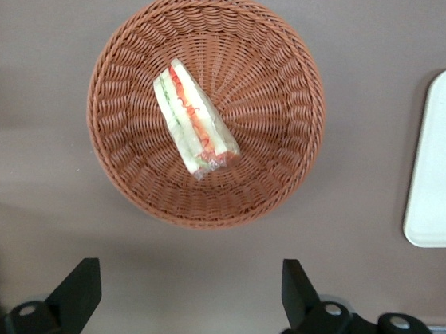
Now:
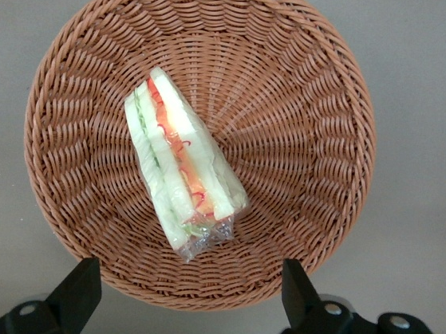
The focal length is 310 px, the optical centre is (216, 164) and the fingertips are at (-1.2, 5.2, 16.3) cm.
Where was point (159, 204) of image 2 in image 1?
[181, 147]
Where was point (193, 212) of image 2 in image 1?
[202, 150]
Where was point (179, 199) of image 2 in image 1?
[193, 142]
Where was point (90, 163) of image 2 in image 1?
[128, 127]
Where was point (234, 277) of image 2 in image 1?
[230, 207]
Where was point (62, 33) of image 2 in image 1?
[113, 37]
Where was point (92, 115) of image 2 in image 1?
[129, 93]
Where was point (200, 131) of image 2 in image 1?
[206, 102]
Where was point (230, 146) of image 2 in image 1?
[227, 113]
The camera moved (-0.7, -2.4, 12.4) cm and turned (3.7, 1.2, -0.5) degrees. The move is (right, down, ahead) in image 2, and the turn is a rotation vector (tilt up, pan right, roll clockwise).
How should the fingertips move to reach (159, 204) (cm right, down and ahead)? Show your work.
In image 1: (181, 147)
Lens distortion: small
Corrected for the turn = (181, 147) rotated by (-3.7, -1.2, 0.5) degrees = (175, 167)
Shift in y = 167 - 204 = -37 px
Pixels from centre = 167 - 164 = 3 px
Depth = (focal length · move down - pixels from centre · move ahead) / shift = (310 · (-2.4) - 3 · 12.4) / (-37) = (-744 - 37.2) / (-37) = -781.2 / (-37) = 21.1 cm
Right of the camera = (x - centre x) · depth / focal length = (159 - 216) · 21.1 / 310 = -3.9 cm
Down from the camera = (y - centre y) · depth / focal length = (204 - 164) · 21.1 / 310 = 2.7 cm
Offset = (right, down, depth) - fingertips = (-3.9, 2.7, 21.1) - (-1.2, 5.2, 16.3) = (-2.7, -2.5, 4.8) cm
Between the fingers? no
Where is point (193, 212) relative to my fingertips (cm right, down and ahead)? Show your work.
In image 1: (202, 150)
Lens distortion: small
Corrected for the turn = (202, 150) rotated by (-3.7, -1.2, 0.5) degrees = (196, 170)
Shift in y = 170 - 212 = -42 px
Pixels from centre = 170 - 164 = 6 px
Depth = (focal length · move down - pixels from centre · move ahead) / shift = (310 · (-2.4) - 6 · 12.4) / (-42) = (-744 - 74.4) / (-42) = -818.4 / (-42) = 19.5 cm
Right of the camera = (x - centre x) · depth / focal length = (193 - 216) · 19.5 / 310 = -1.4 cm
Down from the camera = (y - centre y) · depth / focal length = (212 - 164) · 19.5 / 310 = 3.0 cm
Offset = (right, down, depth) - fingertips = (-1.4, 3.0, 19.5) - (-1.2, 5.2, 16.3) = (-0.2, -2.2, 3.2) cm
Between the fingers? no
